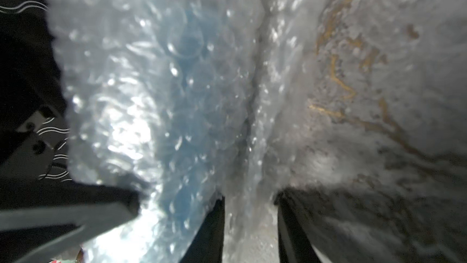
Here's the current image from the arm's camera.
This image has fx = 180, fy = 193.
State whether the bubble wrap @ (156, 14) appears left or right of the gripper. Left.
